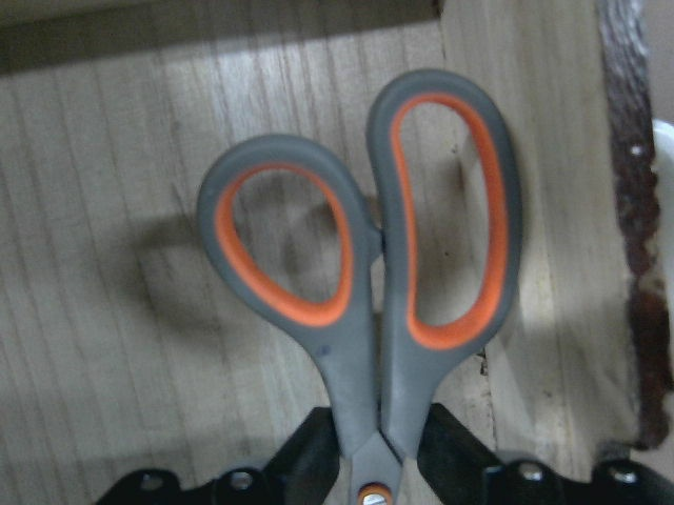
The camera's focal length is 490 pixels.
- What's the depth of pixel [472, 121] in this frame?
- The range from the camera to pixel [472, 121] is 13 cm.
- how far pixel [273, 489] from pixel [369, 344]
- Measured in 3D, the distance from pixel [273, 489] to pixel [369, 344] is 4 cm.
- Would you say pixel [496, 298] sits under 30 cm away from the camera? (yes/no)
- yes
